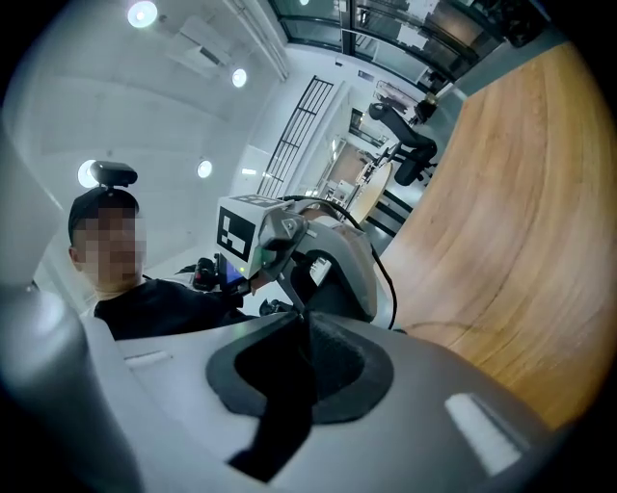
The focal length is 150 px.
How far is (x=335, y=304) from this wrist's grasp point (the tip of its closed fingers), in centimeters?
5.0

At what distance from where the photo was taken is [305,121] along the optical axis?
3.898 metres

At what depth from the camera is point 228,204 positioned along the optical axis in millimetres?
152

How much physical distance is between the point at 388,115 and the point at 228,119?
5063 mm

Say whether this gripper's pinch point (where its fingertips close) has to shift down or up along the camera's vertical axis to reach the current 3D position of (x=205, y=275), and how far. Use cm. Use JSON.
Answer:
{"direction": "down", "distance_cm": 3.7}

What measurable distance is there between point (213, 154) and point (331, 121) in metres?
3.988

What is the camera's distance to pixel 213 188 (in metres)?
4.660

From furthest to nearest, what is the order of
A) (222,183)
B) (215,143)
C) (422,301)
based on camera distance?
(222,183)
(215,143)
(422,301)

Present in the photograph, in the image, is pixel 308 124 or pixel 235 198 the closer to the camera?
pixel 235 198

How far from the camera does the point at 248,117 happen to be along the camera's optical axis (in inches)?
160.92

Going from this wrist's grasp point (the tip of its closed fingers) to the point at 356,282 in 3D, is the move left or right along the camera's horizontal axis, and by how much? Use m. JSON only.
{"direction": "right", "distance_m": 0.057}

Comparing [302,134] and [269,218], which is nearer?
[269,218]

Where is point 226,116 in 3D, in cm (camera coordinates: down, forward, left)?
(-403.9, 352.6, 256.5)

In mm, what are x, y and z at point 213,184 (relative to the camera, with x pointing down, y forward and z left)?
(-2050, 4589, 3315)

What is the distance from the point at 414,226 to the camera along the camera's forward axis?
20.26 inches

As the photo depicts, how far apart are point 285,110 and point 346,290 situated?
232.03 inches

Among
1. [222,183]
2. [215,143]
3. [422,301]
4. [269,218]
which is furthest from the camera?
[222,183]

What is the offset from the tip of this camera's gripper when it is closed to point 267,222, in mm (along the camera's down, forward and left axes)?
(-71, 38, 31)

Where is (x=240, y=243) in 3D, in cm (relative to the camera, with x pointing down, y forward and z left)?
(0.3, 16.3, 7.6)

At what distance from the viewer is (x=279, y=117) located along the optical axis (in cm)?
407.8

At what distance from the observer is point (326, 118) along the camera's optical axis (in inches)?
144.32

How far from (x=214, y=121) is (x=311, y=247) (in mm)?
5672

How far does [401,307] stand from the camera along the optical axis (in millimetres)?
367

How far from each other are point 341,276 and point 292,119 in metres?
5.540

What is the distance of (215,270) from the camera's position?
1.135 feet

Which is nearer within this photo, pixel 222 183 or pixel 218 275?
pixel 218 275

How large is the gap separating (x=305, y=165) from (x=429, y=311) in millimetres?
4887
